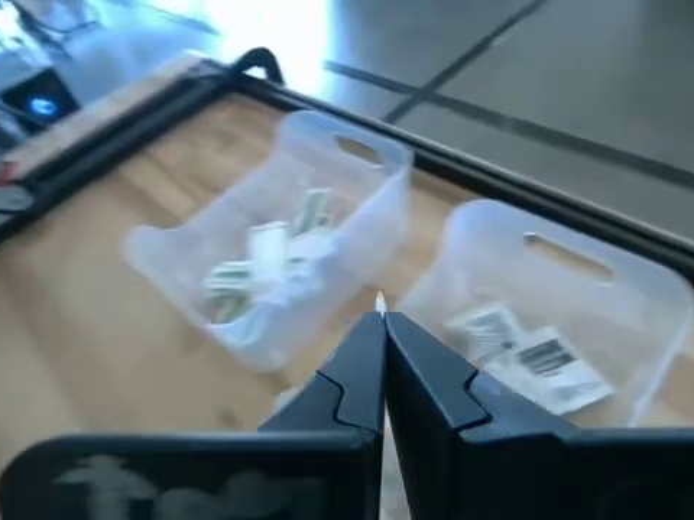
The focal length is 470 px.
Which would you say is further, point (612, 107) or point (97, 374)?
point (612, 107)

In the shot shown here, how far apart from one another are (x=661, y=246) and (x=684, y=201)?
56.61 inches

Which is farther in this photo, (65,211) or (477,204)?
(65,211)

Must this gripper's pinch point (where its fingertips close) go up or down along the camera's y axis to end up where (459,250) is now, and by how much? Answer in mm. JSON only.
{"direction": "up", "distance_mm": 24}

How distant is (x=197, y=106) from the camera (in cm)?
60.9

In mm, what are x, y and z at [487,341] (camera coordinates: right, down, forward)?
(95, 55, 317)

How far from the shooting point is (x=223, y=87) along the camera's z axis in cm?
62.1

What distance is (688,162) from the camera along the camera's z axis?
1.578 m

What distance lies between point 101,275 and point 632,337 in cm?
44.5

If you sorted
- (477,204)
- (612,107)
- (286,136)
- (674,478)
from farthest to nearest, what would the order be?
(612,107)
(286,136)
(477,204)
(674,478)

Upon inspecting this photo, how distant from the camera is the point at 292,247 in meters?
0.401

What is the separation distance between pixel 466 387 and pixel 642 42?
2.554 meters

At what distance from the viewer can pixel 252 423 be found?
0.324 metres

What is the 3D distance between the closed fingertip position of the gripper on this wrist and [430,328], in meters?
0.239

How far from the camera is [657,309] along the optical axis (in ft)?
0.858

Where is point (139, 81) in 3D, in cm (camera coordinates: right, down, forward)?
(-30.2, -26.0, 68.0)

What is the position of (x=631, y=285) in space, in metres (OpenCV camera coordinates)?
(0.162, 0.014, 0.267)

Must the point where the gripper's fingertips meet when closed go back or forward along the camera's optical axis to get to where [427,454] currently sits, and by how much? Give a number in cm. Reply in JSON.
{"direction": "back", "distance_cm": 3.6}

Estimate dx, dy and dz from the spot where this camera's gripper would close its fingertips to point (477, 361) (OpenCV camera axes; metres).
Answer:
(0.074, 0.049, 0.197)

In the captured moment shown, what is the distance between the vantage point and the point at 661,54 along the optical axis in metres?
1.967

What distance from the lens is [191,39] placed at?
296.4 cm

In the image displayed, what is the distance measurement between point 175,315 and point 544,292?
295mm

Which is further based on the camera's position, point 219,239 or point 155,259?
point 219,239

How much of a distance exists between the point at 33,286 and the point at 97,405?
17.5 centimetres

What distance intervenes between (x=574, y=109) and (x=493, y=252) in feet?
6.042

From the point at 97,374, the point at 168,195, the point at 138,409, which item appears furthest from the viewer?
the point at 168,195

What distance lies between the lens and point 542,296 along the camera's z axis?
0.340m
